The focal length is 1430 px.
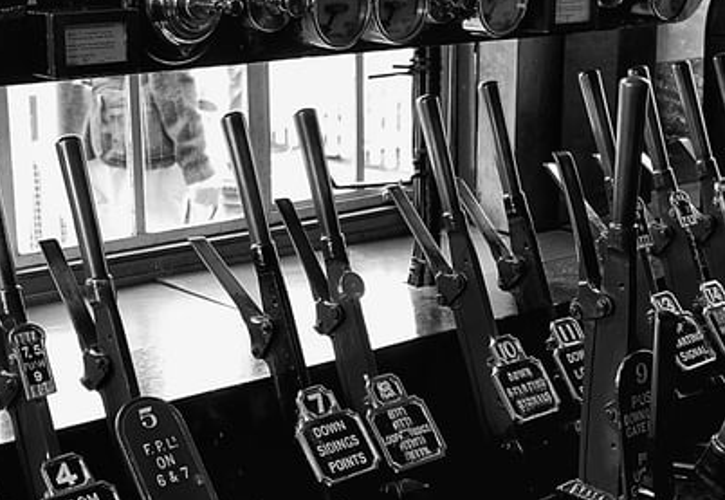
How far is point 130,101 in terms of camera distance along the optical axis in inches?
132

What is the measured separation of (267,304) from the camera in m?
2.25

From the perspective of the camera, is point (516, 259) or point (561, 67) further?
point (561, 67)

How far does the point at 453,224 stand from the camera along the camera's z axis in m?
2.47

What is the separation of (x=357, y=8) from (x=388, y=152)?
1.44 m

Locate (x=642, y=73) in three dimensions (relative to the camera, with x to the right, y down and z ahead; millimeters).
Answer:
(471, -297, 2410)

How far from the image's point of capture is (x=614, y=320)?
7.79 feet

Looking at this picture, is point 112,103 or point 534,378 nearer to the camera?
point 534,378

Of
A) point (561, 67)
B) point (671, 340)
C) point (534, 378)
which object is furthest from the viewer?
point (561, 67)

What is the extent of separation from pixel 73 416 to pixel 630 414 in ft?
2.89

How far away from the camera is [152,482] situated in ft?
6.78

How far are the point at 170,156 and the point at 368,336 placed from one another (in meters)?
1.15

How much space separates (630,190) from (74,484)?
989mm

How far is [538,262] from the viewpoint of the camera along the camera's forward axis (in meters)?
2.68

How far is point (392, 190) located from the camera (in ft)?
7.96

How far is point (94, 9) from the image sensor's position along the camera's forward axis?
221 cm

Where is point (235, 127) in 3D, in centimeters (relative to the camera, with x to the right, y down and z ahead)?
(-20, -19, 227)

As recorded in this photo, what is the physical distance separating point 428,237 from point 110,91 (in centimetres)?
118

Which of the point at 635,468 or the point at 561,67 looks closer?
the point at 635,468

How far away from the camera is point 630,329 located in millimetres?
2375

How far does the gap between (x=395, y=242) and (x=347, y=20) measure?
1.21m

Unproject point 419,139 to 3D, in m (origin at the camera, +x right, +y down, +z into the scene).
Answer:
(0.13, -0.24, 3.16)

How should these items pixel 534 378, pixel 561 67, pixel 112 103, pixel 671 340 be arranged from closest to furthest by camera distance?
pixel 671 340, pixel 534 378, pixel 112 103, pixel 561 67
